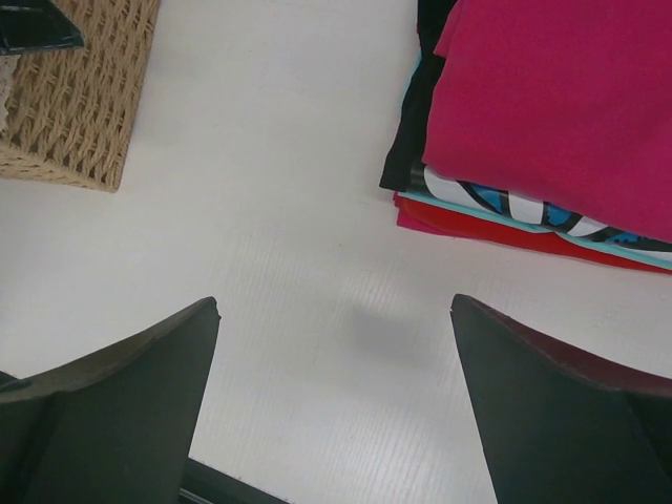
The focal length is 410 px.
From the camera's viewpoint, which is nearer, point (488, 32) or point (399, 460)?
point (488, 32)

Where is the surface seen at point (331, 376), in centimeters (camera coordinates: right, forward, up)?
(-0.5, 35.6, -10.3)

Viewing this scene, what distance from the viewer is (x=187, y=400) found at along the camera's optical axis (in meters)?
0.119

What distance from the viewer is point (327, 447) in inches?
13.74

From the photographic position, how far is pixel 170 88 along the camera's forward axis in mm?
422

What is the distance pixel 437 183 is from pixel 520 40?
98 mm

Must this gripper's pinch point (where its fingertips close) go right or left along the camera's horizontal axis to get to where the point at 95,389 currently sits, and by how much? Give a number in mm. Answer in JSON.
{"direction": "left", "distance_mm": 43}

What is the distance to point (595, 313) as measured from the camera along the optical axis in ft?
1.070

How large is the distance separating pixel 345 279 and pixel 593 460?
11.75 inches

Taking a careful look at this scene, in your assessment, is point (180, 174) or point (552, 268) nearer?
point (552, 268)

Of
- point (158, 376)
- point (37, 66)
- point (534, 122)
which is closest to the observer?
point (158, 376)

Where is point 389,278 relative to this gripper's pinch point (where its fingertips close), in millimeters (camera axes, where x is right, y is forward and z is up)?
(47, 209, -1)

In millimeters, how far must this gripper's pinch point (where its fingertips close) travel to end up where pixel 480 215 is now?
187

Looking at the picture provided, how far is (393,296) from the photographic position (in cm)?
35.6

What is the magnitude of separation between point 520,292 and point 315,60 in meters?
0.286

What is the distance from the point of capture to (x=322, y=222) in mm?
375

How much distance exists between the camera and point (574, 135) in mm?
237

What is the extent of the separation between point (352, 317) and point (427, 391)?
0.088 meters

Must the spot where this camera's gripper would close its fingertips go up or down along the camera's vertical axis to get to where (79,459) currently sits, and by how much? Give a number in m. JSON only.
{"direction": "down", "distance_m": 0.018}

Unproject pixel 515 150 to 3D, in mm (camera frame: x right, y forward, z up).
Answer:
(106, 243, 64)

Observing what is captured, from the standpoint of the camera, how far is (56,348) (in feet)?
1.333

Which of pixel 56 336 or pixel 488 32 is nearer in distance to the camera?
pixel 488 32

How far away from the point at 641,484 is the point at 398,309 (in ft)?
0.957

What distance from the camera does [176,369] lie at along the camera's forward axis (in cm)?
11.2

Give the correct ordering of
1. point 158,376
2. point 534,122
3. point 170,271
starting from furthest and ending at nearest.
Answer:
point 170,271, point 534,122, point 158,376

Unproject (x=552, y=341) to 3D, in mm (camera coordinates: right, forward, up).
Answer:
(53, 99, -20)

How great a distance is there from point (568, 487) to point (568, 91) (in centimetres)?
23.8
